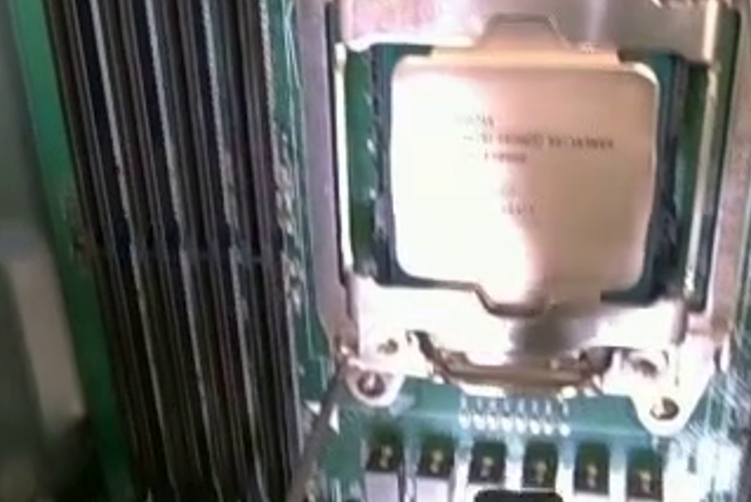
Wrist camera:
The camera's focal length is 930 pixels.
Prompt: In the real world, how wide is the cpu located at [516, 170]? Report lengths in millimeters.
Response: Something like 44 millimetres.

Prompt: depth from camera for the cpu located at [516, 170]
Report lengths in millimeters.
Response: I'd say 153 millimetres.

